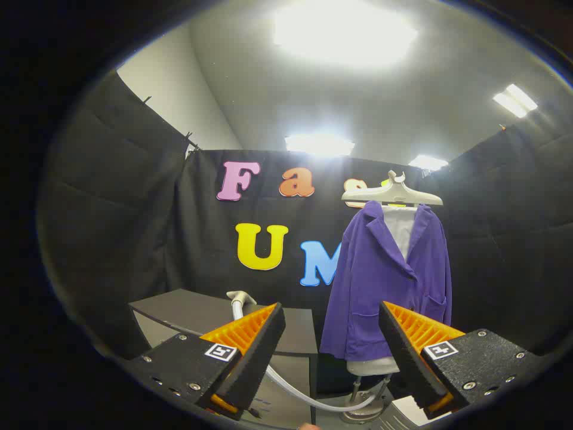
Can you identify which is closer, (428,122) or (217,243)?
(217,243)

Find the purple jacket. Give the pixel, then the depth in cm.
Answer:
[387, 280], 48.8 cm

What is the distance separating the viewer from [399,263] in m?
0.473

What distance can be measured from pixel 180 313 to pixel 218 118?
2.512 metres

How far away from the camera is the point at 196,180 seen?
1246 mm

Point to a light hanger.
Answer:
(391, 191)

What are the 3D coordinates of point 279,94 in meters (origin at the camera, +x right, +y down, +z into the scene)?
(-0.190, -1.721, 2.015)

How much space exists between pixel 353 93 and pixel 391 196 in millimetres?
2096

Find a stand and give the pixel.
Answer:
(361, 397)

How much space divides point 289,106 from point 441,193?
2.203m

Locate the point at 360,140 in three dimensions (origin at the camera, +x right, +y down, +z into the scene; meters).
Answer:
(1.142, -1.425, 2.838)

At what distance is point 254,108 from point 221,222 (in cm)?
204.9

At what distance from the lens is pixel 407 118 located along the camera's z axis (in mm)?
2059

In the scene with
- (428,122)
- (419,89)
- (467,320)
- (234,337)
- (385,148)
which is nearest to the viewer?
(234,337)

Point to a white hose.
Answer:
[293,391]

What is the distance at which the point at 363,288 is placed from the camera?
0.495 metres

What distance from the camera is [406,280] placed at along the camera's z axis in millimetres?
469

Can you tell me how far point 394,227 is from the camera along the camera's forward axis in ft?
1.814

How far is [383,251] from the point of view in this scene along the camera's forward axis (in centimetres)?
51.3

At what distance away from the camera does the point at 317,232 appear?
1.146 m

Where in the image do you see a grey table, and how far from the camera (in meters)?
(194, 313), 0.463 meters

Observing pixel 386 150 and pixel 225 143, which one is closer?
pixel 225 143
